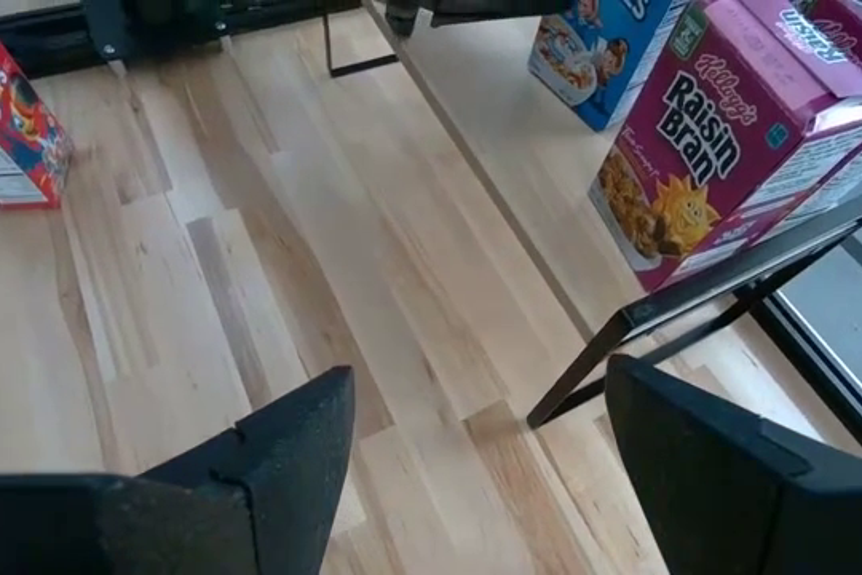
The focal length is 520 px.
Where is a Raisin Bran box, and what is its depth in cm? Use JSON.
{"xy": [760, 106], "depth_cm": 18.0}
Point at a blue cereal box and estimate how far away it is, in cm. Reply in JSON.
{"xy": [601, 42], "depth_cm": 29.4}
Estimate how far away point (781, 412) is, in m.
0.41
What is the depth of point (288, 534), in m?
0.07
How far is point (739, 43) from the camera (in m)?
0.18
